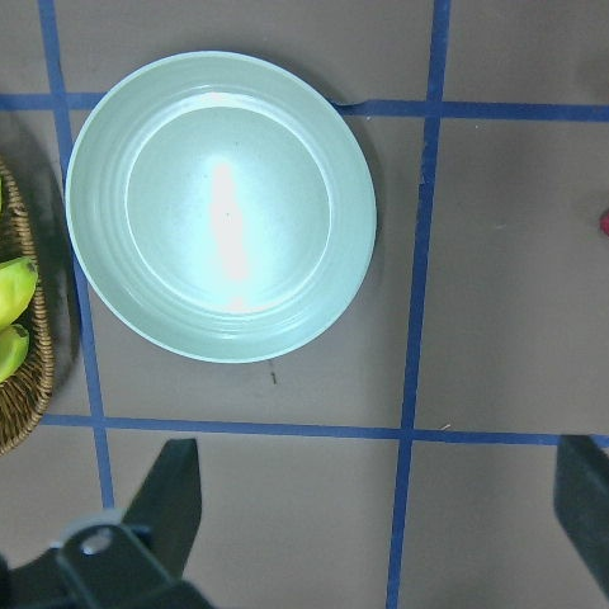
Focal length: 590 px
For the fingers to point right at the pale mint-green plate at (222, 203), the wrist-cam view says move up.
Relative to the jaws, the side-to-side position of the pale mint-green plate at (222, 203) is 90 mm to the left.
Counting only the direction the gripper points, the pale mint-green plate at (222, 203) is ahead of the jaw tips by 245 mm.
